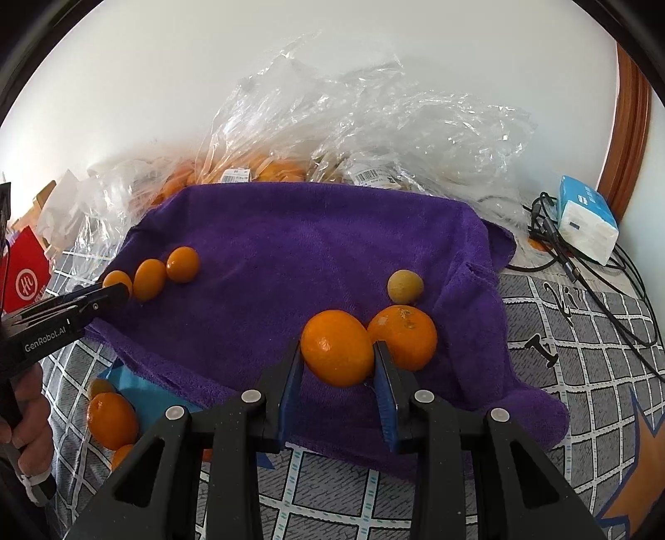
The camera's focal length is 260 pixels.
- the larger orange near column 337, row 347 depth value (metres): 0.101
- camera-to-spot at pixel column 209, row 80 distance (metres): 0.273
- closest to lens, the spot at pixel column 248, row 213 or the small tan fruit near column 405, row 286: small tan fruit near column 405, row 286
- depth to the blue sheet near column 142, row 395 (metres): 0.135
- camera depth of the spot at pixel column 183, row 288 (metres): 0.197
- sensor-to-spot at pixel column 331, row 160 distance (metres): 0.268
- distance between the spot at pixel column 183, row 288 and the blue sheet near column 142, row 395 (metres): 0.100
